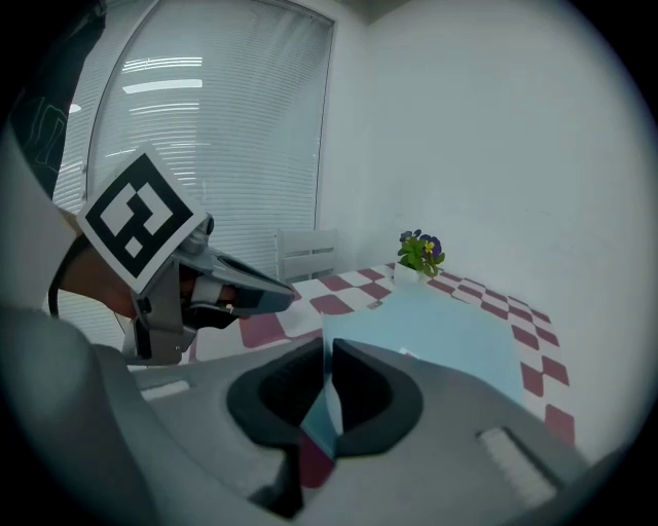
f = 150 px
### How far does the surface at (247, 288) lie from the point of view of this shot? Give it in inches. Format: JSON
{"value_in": 4.9}

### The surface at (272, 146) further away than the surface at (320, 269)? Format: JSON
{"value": false}

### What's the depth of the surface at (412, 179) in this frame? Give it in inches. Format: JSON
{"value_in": 24.3}

